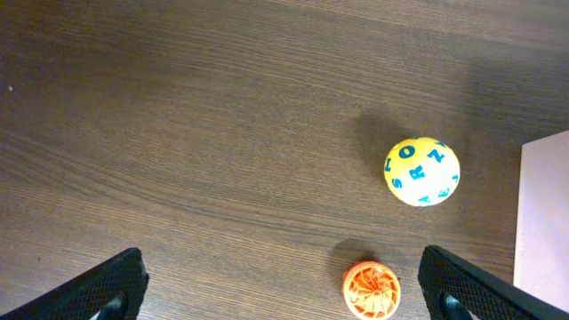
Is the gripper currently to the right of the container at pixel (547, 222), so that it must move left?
no
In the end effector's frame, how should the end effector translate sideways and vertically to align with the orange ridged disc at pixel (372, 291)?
right: 8.0 cm, down: 15.0 cm
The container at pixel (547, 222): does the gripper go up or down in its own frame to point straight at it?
down
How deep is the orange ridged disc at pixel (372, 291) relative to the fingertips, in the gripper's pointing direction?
11.2 cm
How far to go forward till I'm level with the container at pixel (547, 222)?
13.8 cm
